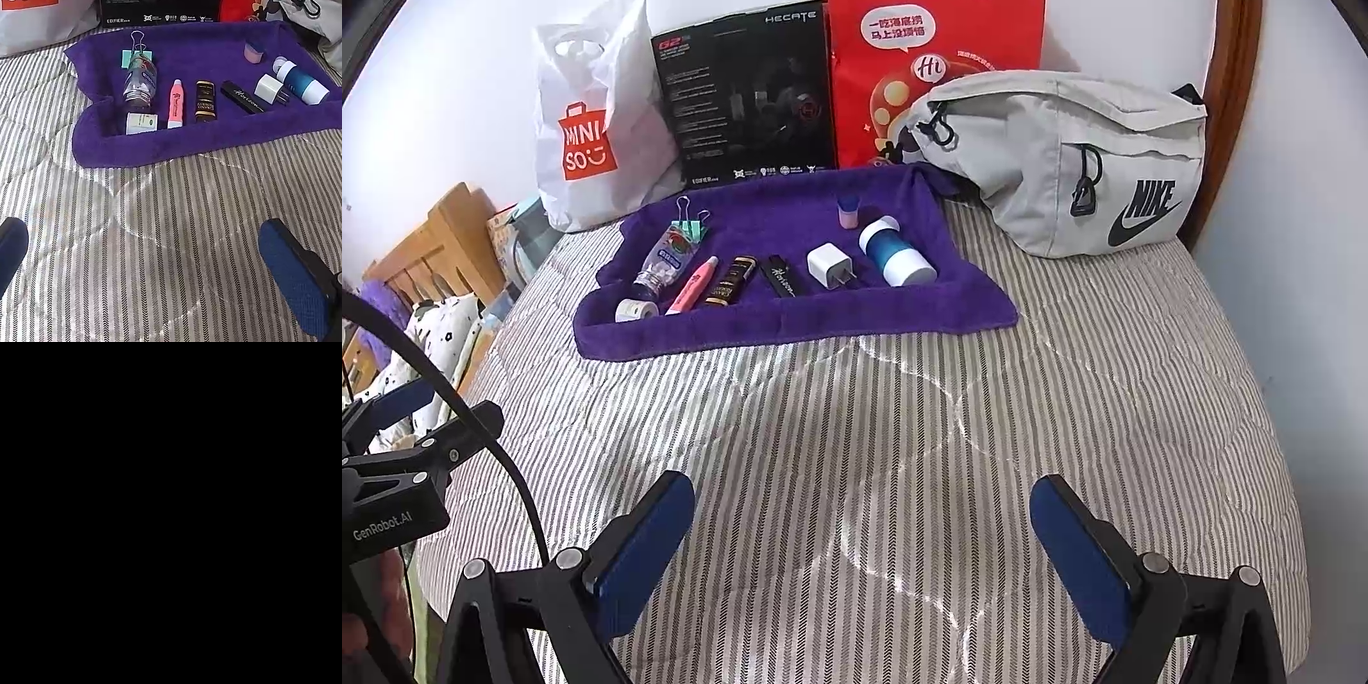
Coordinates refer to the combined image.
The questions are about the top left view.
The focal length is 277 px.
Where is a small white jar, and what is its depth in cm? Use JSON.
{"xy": [142, 124], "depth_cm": 27.8}
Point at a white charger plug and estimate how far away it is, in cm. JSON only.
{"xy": [270, 90], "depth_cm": 32.0}
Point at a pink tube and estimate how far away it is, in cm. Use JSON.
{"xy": [176, 103], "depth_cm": 31.6}
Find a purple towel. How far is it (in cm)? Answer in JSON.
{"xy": [306, 122], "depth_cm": 29.2}
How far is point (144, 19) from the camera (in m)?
0.451
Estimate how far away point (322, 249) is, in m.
0.213
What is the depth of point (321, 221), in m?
0.234
